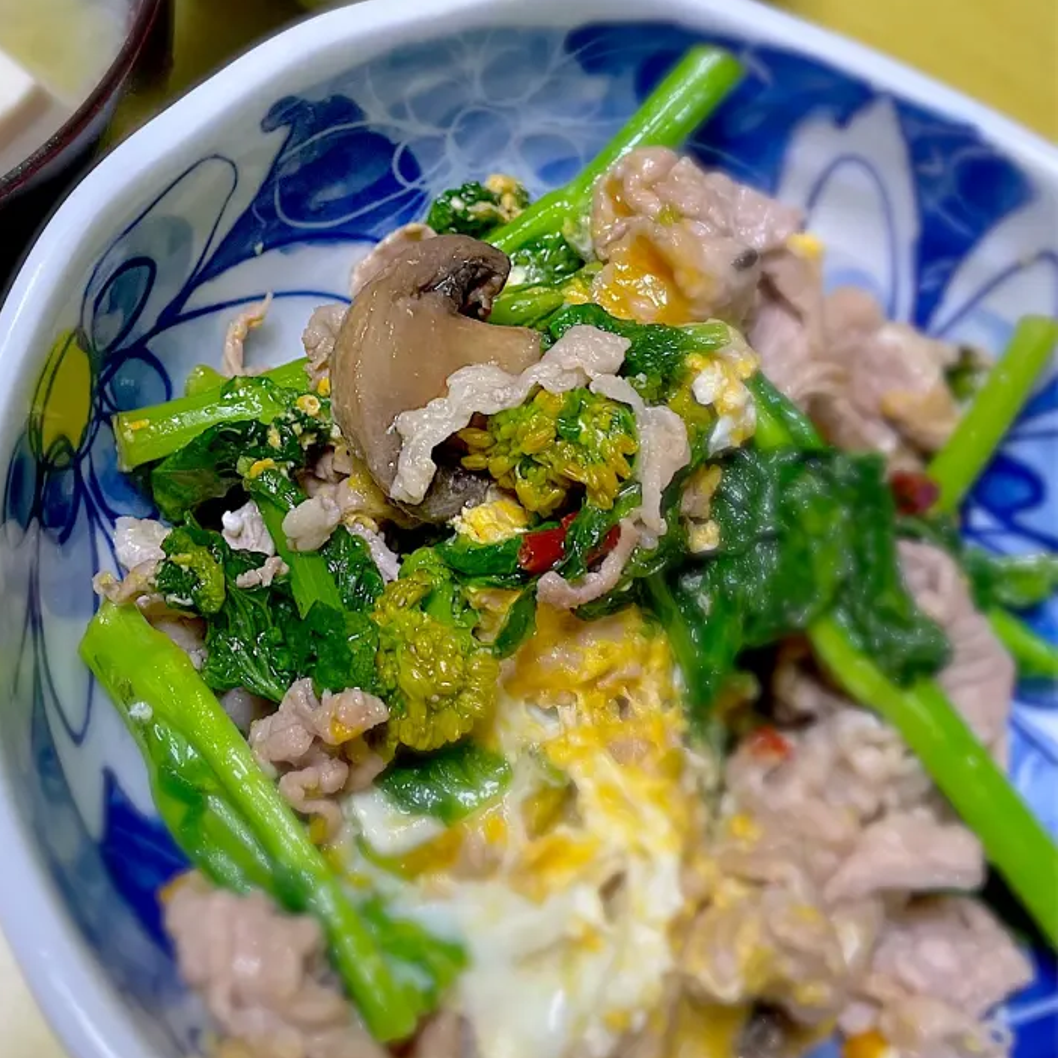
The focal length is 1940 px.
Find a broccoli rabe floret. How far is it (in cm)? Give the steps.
Pixel: (430, 656)
Edge pixels: (416, 552), (440, 745)
Size in pixels = sqrt((440 - 416)^2 + (745 - 552)^2) = 194 px
Real size: about 2.3 cm
Depth = focal length * real size / size in pixels = 1940 * 2.3 / 194 = 23.0 cm
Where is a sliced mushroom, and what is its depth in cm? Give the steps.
Pixel: (421, 353)
Edge pixels: (379, 483), (457, 235)
Size in pixels = sqrt((457 - 379)^2 + (483 - 235)^2) = 260 px
Real size: about 3.3 cm
Depth = focal length * real size / size in pixels = 1940 * 3.3 / 260 = 24.6 cm
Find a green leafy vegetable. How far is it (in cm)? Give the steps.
Pixel: (246, 816)
Edge pixels: (92, 623), (415, 1027)
Size in pixels = sqrt((415 - 92)^2 + (1027 - 623)^2) = 517 px
Real size: about 6.3 cm
Depth = focal length * real size / size in pixels = 1940 * 6.3 / 517 = 23.6 cm
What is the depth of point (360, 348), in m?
0.242
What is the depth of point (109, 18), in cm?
32.6
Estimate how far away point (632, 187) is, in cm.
26.9
